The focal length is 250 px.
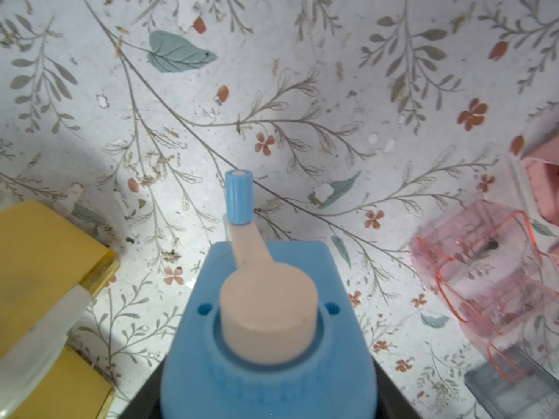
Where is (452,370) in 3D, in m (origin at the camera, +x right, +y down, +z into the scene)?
(0.158, 0.139, 0.235)

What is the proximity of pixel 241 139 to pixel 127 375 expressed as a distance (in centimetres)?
19.6

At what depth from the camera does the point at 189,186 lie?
0.150 metres

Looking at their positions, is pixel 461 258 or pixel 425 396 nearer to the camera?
pixel 425 396

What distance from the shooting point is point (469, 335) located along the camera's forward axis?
0.218 metres

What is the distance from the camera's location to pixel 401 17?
13.0 cm

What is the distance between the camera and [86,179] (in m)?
0.142

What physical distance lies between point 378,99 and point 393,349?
190mm

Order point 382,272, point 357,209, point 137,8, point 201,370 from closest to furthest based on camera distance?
1. point 201,370
2. point 137,8
3. point 357,209
4. point 382,272

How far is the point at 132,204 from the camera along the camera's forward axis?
0.492 feet

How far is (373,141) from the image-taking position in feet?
0.498

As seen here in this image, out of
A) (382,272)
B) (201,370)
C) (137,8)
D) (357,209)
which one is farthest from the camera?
(382,272)

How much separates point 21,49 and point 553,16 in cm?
26.9

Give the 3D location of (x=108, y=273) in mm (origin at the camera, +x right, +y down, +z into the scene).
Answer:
(-99, 35, 145)

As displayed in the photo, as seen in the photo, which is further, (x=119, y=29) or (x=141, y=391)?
(x=119, y=29)

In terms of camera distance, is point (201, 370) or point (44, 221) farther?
point (44, 221)

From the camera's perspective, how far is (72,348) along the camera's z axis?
184mm

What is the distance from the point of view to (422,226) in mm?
176

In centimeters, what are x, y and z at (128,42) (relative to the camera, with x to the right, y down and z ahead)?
(-7.3, -7.6, 12.1)

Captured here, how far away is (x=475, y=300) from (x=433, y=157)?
0.126 metres

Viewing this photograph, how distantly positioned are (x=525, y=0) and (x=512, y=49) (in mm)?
20

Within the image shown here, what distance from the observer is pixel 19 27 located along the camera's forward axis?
11.5 cm

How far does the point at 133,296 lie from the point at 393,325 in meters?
0.198
